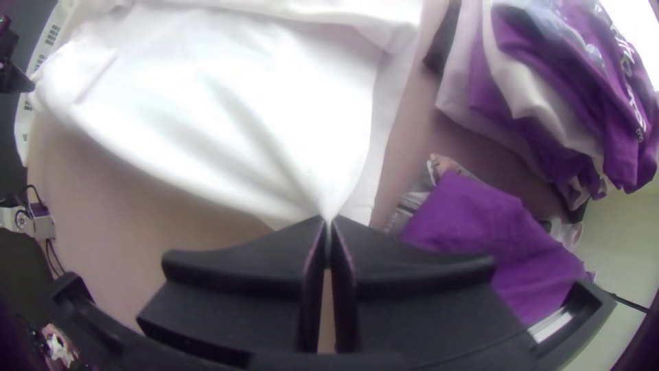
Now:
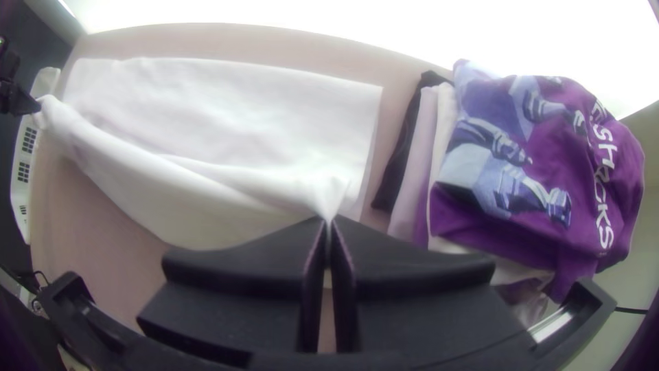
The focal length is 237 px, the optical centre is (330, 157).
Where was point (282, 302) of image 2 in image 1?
on the gripper
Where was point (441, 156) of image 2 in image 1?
[493, 4]
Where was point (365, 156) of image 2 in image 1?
[417, 21]
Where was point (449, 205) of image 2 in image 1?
[510, 23]
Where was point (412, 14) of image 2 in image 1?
out of view
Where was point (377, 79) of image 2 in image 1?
out of view
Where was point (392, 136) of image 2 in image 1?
[440, 14]
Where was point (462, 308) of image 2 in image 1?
on the gripper
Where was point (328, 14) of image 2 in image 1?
out of view
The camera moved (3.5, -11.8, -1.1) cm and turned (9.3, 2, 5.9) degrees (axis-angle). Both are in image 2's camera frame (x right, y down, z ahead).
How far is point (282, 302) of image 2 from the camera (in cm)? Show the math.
Match in image 1: it moves with the camera, so can't triangulate
Estimated depth: about 3.9 cm
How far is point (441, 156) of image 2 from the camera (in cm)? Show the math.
Match in image 1: (493, 4)
Lens distortion: too large to triangulate
Estimated depth: about 16.7 cm
